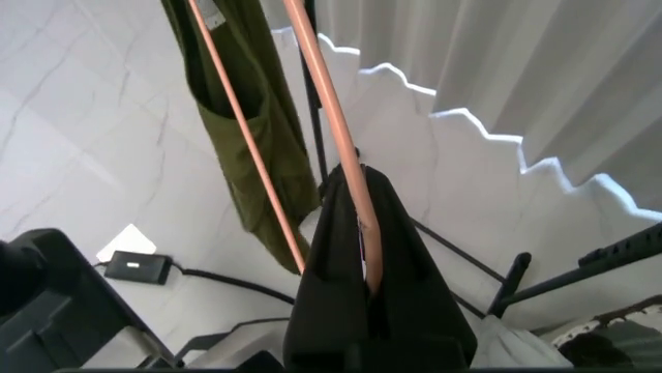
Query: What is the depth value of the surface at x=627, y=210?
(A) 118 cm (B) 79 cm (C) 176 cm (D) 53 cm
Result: A
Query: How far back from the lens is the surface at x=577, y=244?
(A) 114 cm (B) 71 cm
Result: A
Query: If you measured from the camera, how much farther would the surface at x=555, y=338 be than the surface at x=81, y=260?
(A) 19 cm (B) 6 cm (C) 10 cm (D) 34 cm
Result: A
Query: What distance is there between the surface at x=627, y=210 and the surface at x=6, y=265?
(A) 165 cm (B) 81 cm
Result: A
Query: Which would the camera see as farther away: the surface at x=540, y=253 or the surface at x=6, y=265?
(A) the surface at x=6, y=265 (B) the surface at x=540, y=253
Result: B
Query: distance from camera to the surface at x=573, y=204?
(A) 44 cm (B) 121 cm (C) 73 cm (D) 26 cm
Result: B
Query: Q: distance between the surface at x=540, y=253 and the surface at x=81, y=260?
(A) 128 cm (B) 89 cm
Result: A
